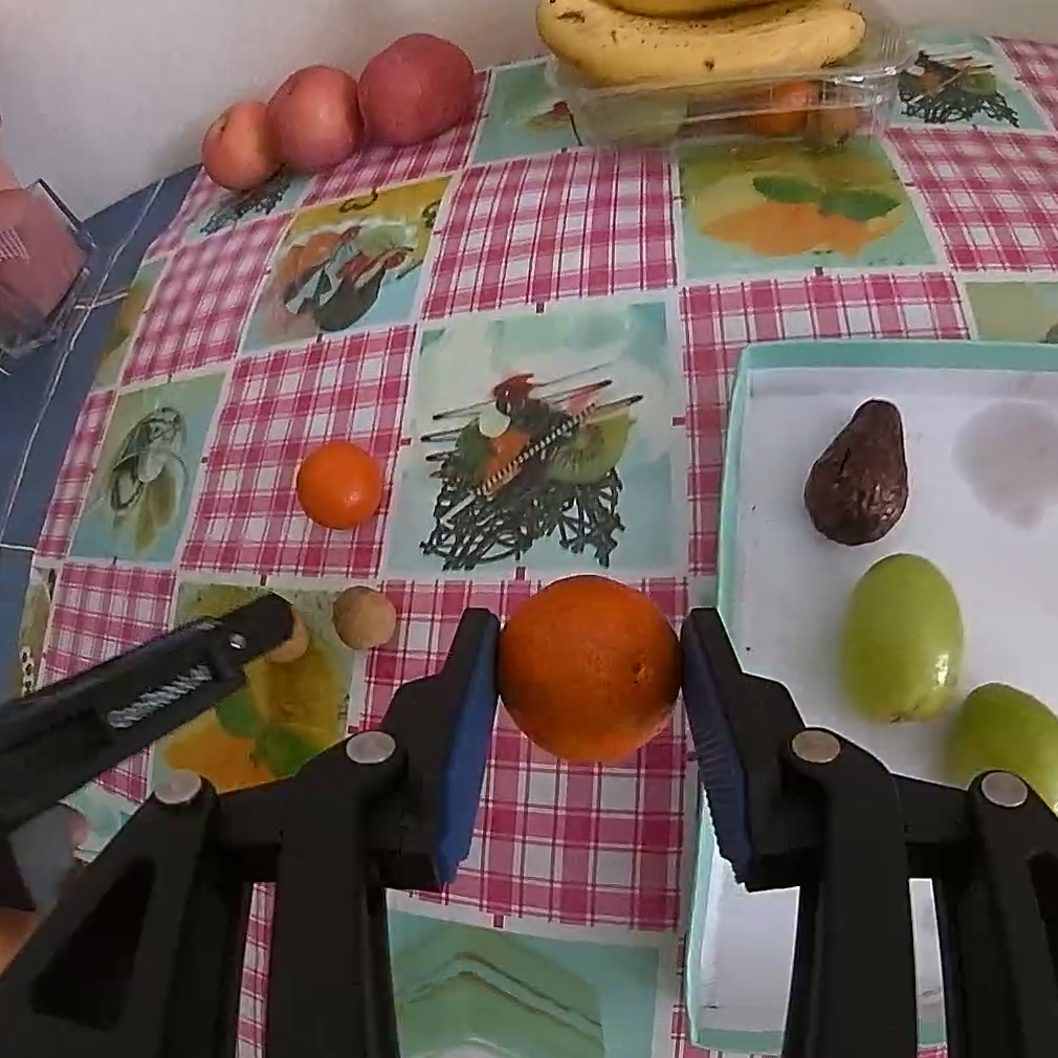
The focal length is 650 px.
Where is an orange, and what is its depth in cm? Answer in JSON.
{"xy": [589, 657], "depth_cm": 10.5}
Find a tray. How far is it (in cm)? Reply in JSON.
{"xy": [1049, 501], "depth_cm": 18.9}
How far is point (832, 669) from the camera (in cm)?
18.7
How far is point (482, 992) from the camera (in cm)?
16.3
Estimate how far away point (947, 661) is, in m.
0.150
